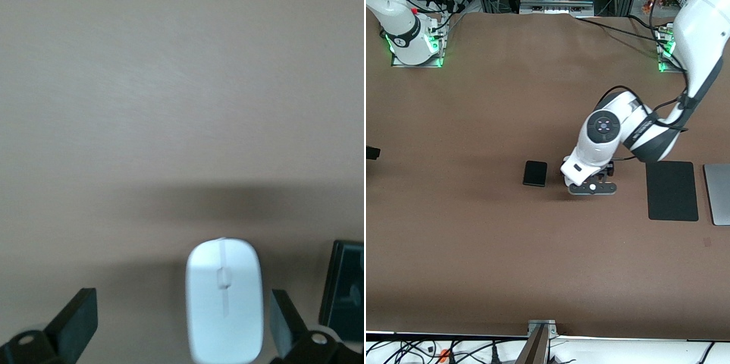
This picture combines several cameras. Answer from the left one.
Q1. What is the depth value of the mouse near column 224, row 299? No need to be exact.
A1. 23 cm

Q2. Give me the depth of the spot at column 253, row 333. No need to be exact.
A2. 23 cm

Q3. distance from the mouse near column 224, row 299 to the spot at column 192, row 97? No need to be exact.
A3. 16 cm

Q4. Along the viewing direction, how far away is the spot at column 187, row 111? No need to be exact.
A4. 23 cm

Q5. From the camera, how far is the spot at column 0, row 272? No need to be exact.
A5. 25 cm

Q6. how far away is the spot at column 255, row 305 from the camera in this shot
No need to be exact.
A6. 23 cm

